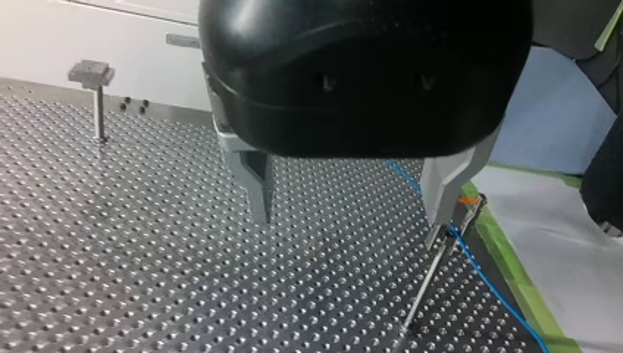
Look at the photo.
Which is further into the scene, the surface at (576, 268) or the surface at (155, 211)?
The surface at (576, 268).

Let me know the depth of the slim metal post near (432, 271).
16.5 inches.

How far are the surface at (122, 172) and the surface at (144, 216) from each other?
3.9 inches.

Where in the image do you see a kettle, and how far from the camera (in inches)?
The camera can't see the kettle from here.

